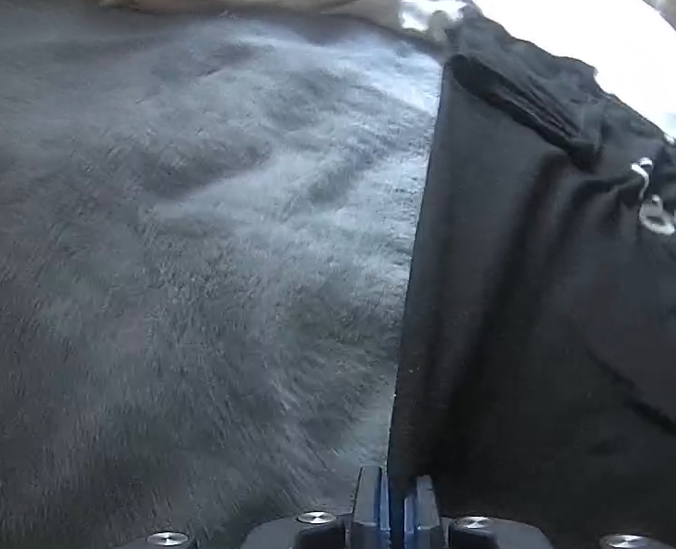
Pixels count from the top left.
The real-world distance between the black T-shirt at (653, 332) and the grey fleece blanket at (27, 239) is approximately twenty-six centimetres.
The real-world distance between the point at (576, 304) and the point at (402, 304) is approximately nine centimetres.
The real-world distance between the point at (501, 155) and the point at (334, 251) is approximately fifteen centimetres.
